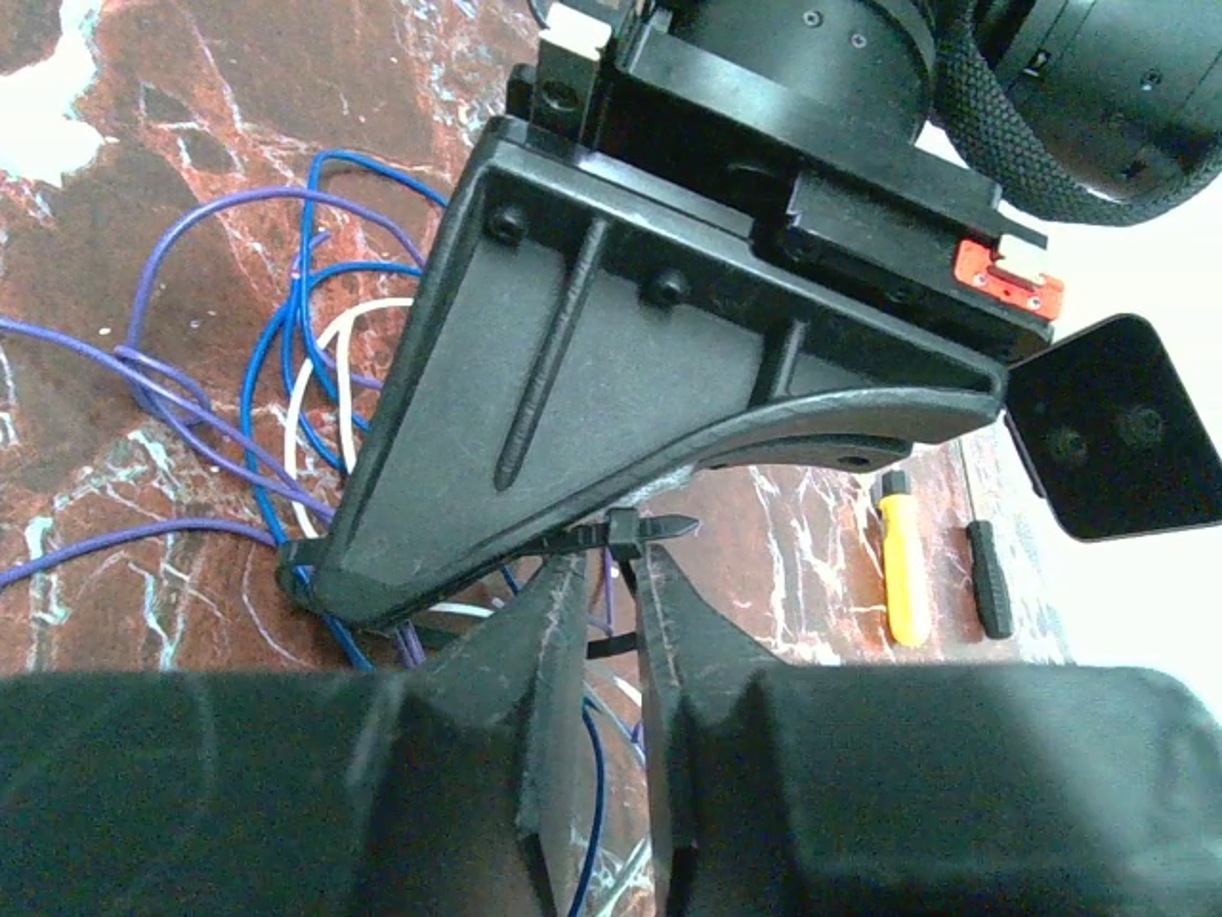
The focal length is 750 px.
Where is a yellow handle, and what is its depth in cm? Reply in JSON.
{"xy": [909, 619], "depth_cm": 34.0}
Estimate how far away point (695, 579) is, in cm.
25.3
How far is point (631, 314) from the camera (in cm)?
13.2
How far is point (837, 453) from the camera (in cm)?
15.9
